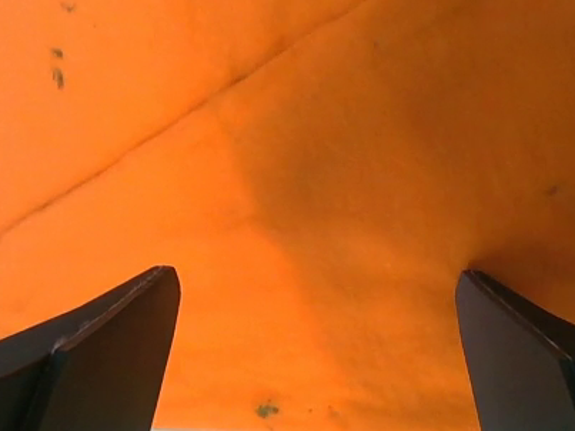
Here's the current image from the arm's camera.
What's the straight distance from the spot at (338,384) over to the spot at (482,154) (cm)?
Answer: 10.2cm
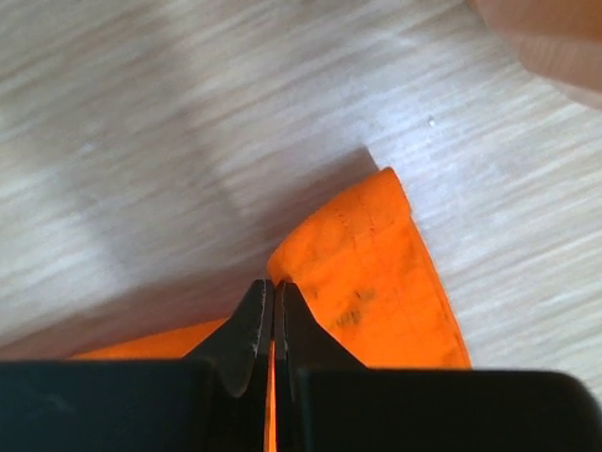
What's the straight distance from the spot at (51,139) over to the spot at (78,231) (cm)?
Answer: 2.9cm
